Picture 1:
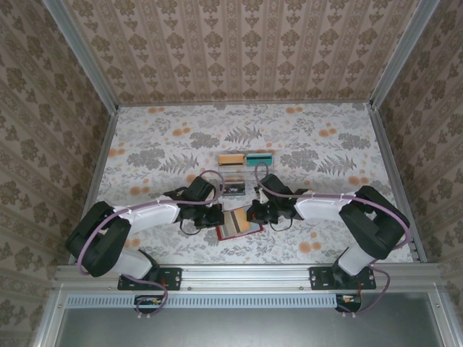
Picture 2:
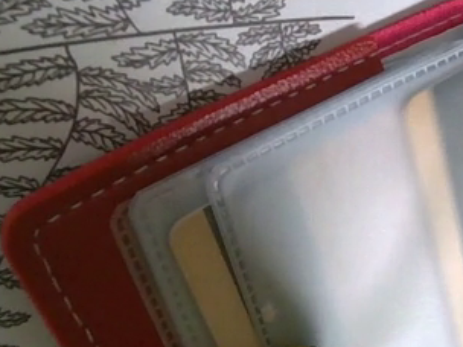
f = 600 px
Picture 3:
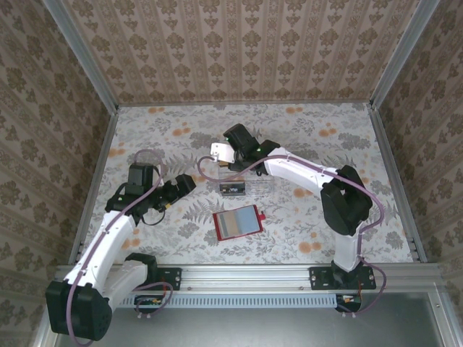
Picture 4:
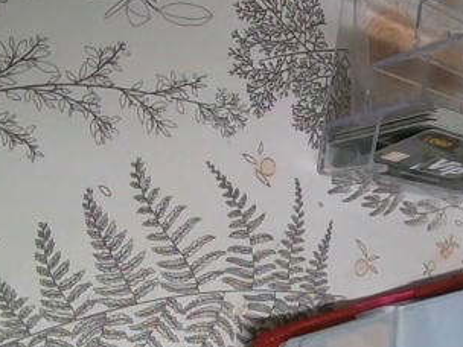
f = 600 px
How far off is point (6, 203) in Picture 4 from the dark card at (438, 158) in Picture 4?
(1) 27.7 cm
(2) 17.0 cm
2
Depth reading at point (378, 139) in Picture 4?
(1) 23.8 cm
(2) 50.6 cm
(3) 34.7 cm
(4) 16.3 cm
1
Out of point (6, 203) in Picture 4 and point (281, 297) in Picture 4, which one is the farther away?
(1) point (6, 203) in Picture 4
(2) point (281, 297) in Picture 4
2
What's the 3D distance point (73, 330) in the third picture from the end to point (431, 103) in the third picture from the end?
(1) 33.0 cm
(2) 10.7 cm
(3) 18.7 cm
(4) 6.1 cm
4
